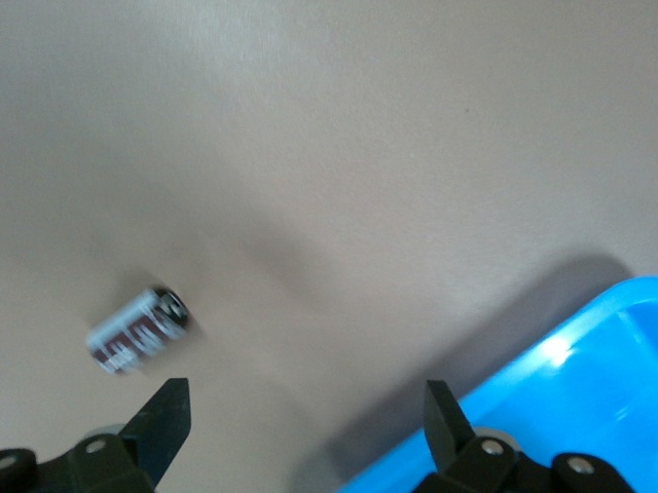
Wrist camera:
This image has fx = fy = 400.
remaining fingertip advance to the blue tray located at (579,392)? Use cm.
I'd say 8.3 centimeters.

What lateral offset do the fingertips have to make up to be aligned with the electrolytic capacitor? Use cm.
I'd say 8.4 centimeters left.

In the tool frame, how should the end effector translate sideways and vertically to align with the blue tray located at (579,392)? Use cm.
Move the gripper 16.6 centimeters right and 3.5 centimeters down.

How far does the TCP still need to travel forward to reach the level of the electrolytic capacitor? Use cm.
The electrolytic capacitor is 4.7 centimeters ahead.

